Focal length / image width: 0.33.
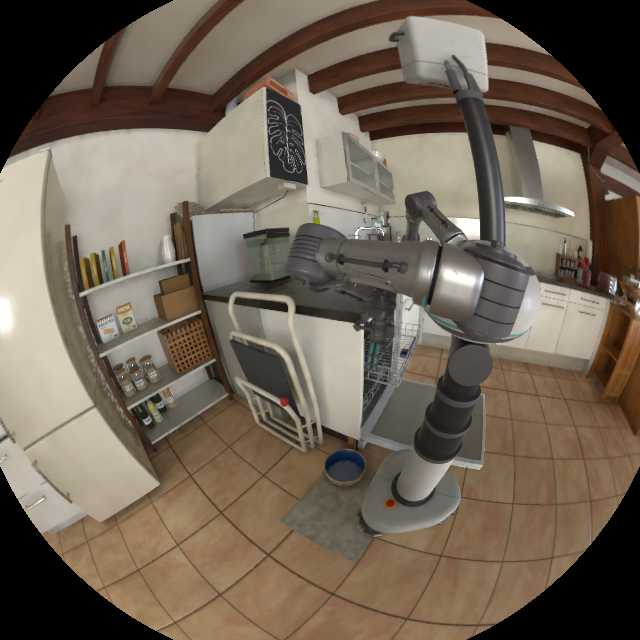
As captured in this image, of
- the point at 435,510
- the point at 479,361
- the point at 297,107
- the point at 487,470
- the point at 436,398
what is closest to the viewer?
the point at 479,361

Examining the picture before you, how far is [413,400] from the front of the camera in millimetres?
1205

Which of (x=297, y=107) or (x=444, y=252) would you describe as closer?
(x=444, y=252)

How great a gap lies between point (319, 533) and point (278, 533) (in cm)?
19.2

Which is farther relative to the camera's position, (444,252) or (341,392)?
(341,392)

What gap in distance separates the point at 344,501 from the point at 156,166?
8.219ft

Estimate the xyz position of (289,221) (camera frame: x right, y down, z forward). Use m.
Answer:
(-0.221, -0.715, 1.416)

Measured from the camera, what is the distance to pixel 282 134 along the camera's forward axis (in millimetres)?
939

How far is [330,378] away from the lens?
3.138 feet

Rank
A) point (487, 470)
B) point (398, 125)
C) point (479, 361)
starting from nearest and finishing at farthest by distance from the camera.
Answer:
point (479, 361) → point (487, 470) → point (398, 125)

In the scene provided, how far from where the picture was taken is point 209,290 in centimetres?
136.3

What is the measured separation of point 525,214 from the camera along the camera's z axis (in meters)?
1.335

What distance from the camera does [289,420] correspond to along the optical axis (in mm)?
1366

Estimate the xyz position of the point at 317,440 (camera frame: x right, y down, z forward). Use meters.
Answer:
(-0.015, 0.740, 1.159)

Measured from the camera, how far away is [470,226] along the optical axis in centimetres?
180.7

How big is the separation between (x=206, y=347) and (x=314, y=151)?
1.658 metres

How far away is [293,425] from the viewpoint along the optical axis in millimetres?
1319

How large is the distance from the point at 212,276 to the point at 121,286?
0.719m

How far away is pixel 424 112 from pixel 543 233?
1854 millimetres

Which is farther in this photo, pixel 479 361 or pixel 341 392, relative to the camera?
pixel 341 392

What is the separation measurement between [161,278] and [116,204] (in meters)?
0.702

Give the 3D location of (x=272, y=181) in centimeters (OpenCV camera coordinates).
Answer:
(-28.0, -81.7, 104.5)

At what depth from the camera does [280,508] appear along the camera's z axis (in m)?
0.751
